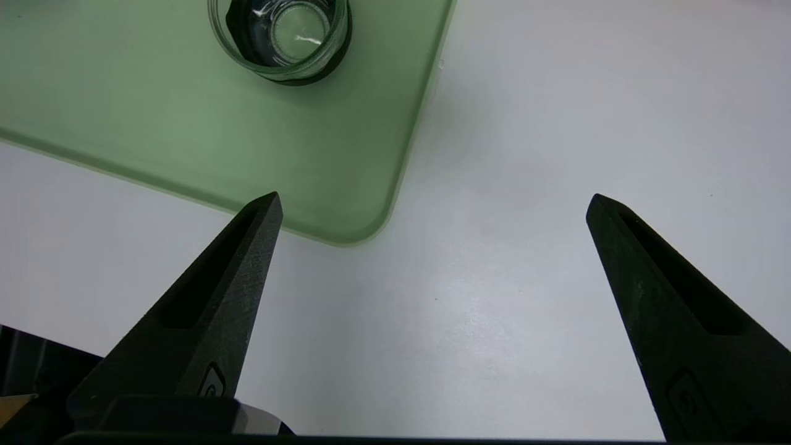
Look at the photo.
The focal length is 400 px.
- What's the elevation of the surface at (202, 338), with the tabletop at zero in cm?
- 21.7 centimetres
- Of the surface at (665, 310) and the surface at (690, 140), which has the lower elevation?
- the surface at (690, 140)
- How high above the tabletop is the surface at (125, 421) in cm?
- 23.4 centimetres
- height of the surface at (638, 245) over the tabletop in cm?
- 18.6 centimetres
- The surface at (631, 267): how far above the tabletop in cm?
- 18.6 centimetres
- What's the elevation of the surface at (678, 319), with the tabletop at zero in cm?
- 20.5 centimetres
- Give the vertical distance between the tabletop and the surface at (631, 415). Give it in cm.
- 0.0 centimetres
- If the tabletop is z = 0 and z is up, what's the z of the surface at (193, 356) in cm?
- 22.1 centimetres
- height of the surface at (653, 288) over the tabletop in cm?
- 19.6 centimetres
